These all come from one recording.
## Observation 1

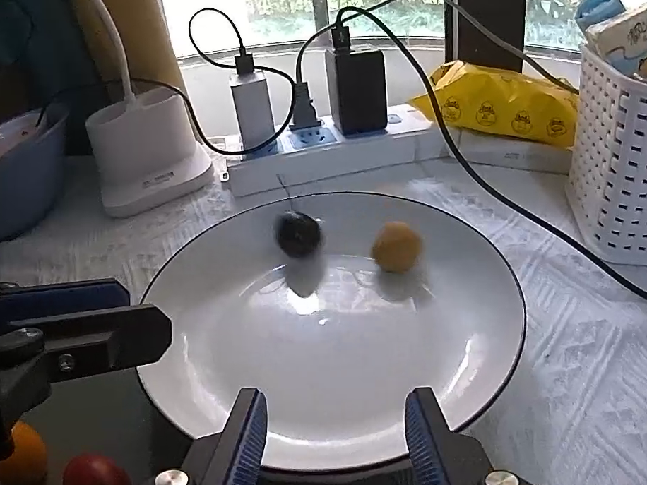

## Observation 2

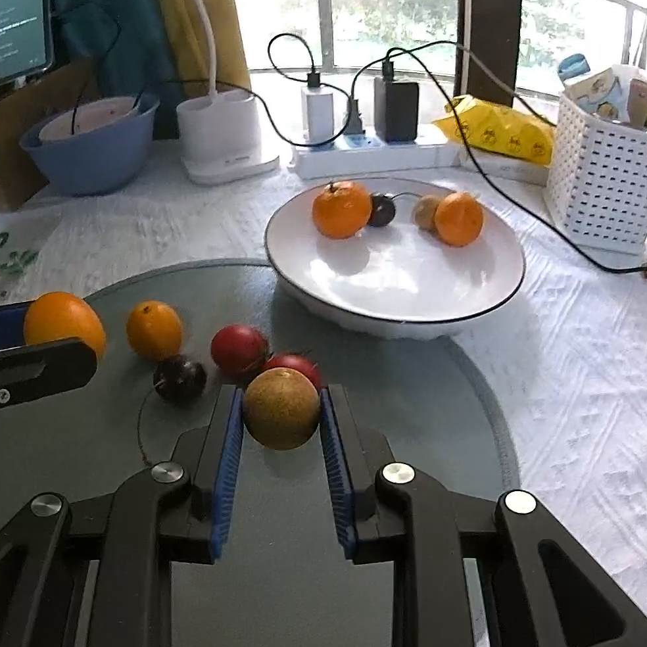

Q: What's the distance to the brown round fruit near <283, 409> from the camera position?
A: 11.0 cm
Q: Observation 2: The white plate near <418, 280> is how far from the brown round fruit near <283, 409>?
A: 18.1 cm
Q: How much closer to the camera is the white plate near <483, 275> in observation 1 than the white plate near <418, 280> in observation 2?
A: 5.5 cm
